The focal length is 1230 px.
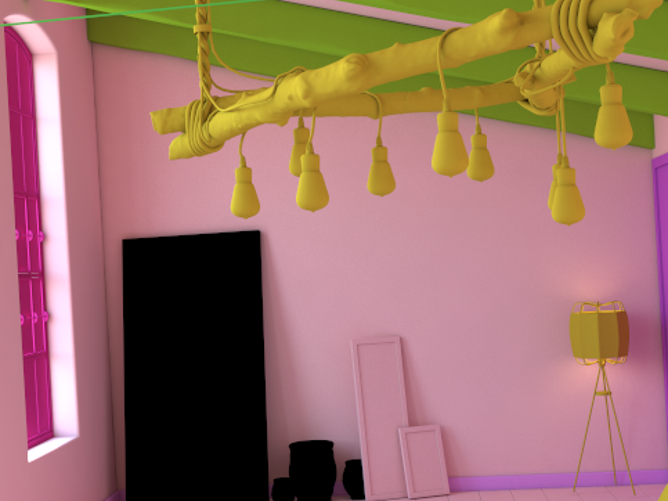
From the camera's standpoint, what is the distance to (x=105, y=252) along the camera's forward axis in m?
10.2

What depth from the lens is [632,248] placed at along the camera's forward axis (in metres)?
9.89

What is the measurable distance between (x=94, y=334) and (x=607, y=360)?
4.03m

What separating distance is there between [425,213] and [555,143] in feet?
3.85

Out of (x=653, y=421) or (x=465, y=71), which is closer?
(x=465, y=71)

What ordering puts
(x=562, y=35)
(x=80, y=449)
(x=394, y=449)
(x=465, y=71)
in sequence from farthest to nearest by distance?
1. (x=394, y=449)
2. (x=80, y=449)
3. (x=465, y=71)
4. (x=562, y=35)

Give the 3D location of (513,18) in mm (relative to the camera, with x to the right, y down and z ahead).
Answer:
(464, -599, 3213)

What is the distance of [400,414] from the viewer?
32.3 ft

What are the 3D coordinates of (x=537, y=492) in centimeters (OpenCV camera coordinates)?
(160, 191, 975)

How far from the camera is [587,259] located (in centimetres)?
991

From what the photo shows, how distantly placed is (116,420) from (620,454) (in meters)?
4.10

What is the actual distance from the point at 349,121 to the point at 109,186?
6.75ft

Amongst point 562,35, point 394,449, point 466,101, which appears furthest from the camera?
point 394,449

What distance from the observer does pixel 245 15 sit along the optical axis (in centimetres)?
821

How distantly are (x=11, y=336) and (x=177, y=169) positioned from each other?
2839 mm

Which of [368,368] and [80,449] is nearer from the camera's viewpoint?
[80,449]

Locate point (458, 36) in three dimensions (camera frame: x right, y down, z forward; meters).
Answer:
(0.34, -0.58, 3.36)

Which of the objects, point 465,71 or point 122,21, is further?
point 122,21

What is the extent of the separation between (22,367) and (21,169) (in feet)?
5.42

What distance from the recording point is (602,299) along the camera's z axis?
990 cm

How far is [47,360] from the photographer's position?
9.09m

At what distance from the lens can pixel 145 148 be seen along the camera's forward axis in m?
10.1

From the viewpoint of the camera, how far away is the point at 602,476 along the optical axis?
9862mm
